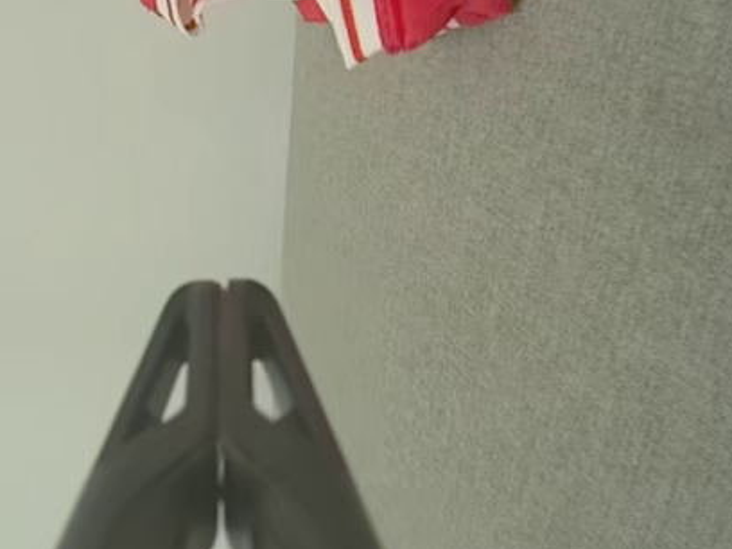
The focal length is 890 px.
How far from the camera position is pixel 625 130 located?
197 mm

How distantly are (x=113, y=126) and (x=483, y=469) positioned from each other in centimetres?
42.9

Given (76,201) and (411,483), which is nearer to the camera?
(411,483)

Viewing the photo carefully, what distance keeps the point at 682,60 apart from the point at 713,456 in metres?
0.077

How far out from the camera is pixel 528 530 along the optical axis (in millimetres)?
239

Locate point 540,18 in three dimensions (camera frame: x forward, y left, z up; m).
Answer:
(0.224, -0.042, 0.063)

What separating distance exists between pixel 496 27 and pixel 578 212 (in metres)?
0.062

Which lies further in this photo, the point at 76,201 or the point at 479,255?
the point at 76,201

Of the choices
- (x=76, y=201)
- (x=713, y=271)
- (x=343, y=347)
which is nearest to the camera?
(x=713, y=271)

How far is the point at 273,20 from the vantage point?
1.954 ft

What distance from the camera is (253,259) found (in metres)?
0.658

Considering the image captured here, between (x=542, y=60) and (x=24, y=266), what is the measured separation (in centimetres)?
49.2

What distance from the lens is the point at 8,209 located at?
1.974 ft

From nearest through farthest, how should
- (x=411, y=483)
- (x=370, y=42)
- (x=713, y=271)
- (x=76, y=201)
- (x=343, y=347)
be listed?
(x=713, y=271) → (x=370, y=42) → (x=411, y=483) → (x=343, y=347) → (x=76, y=201)

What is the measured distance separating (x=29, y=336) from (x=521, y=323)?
1.627 ft

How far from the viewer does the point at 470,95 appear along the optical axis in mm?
261

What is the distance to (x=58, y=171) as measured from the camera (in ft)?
1.972

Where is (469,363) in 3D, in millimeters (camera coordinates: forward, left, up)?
(266, -30, -26)

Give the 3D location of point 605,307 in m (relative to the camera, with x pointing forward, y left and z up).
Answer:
(0.207, -0.053, -0.007)

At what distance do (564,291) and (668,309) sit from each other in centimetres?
3.6

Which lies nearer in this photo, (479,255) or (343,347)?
(479,255)

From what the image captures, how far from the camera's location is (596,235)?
20.8cm

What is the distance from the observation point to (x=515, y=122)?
0.781 ft
